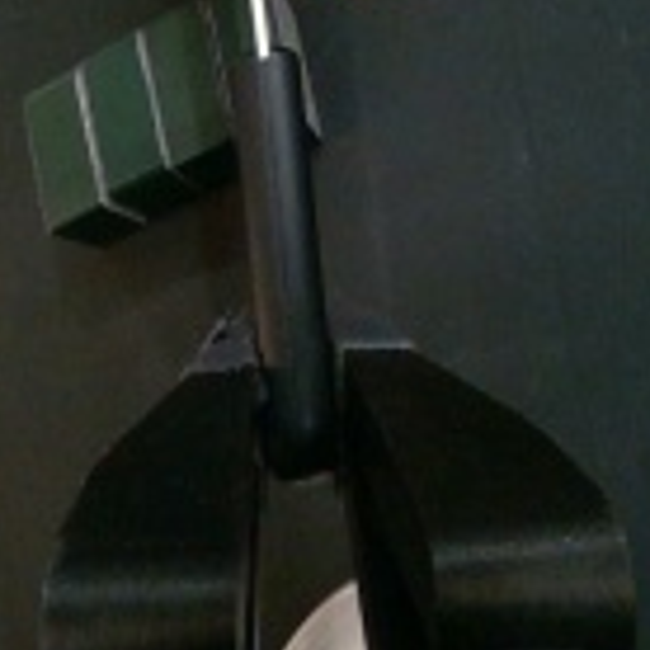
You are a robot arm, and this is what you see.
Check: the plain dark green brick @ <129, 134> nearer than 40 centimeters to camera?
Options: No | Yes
Yes
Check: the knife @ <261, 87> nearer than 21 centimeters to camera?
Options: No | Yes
Yes
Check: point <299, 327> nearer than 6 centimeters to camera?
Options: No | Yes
No
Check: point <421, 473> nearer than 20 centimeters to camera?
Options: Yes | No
Yes
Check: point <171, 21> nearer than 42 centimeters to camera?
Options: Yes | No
Yes
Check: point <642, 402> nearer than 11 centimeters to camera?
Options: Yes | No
No
